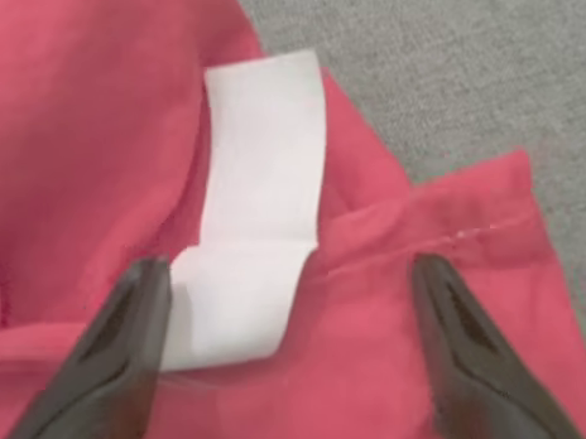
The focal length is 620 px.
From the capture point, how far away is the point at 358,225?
0.345 ft

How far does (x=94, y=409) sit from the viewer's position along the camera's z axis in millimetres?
72

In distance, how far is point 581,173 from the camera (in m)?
0.14

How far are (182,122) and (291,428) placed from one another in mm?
57

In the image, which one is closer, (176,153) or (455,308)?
(455,308)

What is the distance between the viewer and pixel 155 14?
107 mm

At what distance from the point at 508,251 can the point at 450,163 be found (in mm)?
39

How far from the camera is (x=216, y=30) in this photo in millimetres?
117

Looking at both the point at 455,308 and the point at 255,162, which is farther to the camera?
the point at 255,162

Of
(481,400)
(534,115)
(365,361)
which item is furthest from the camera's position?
(534,115)

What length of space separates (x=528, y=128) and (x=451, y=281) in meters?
0.07

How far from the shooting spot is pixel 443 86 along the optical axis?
5.90 inches

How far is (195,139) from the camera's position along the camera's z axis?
4.53 inches

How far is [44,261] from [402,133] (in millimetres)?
82

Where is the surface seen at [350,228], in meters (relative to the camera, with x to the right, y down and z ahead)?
(0.010, 0.002, 0.105)

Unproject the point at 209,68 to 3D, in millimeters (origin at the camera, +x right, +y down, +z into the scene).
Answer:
(-16, -29, 118)

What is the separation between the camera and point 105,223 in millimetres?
111
